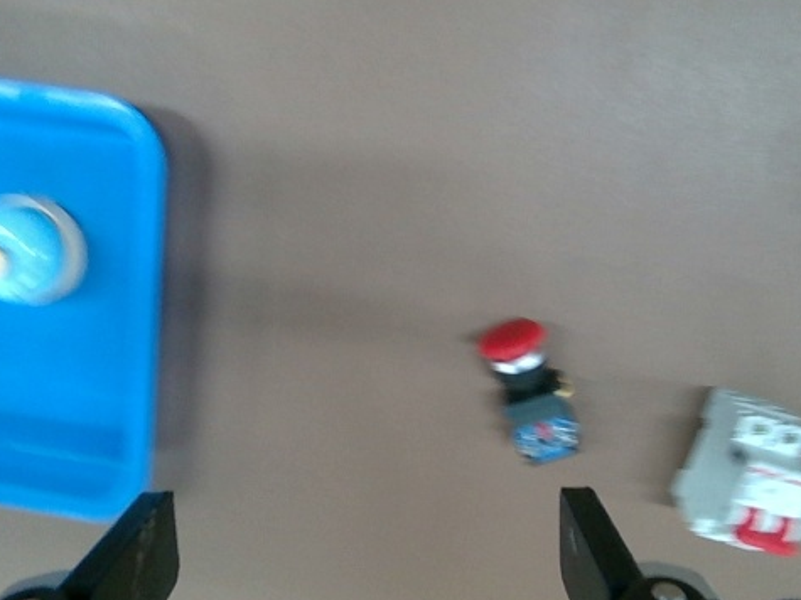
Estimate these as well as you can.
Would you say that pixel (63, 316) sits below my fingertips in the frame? No.
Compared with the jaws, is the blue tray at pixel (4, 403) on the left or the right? Left.
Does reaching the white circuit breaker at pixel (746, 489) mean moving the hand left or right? Right.
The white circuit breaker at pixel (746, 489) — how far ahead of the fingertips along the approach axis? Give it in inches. 6.1 in.
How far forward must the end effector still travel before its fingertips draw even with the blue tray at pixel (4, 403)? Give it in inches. 10.3 in.
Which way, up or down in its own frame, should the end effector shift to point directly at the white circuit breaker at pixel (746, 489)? Down.
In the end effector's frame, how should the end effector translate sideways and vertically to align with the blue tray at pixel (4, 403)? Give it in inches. 10.1 in to the left and 2.5 in down.
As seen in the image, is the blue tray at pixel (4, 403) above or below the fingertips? Above.
